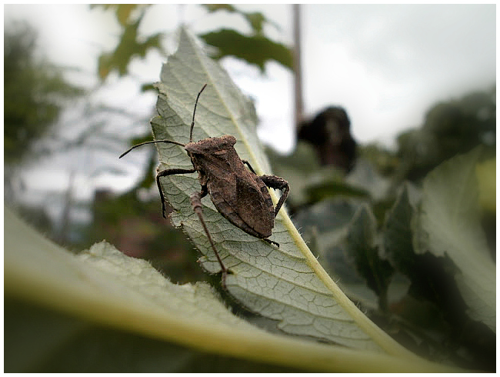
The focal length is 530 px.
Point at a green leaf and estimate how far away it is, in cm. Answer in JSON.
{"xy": [239, 251], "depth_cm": 7.3}
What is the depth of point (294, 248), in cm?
7.2
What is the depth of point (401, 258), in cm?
7.6
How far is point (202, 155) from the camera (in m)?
0.081
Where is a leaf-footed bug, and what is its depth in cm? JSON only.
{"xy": [228, 185], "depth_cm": 8.1}
